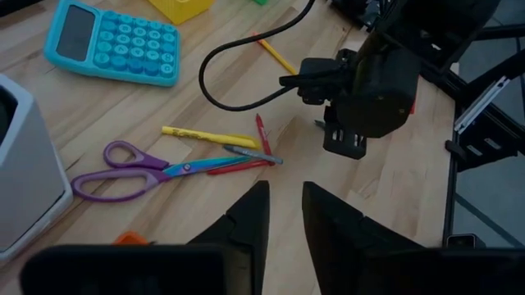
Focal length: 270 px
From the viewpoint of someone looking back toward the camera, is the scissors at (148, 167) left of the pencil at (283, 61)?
no
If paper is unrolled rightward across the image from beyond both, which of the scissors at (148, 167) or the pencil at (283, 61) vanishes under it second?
the pencil
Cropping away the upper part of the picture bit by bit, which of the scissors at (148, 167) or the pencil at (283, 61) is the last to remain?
the scissors
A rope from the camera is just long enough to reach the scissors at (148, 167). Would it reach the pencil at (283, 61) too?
no
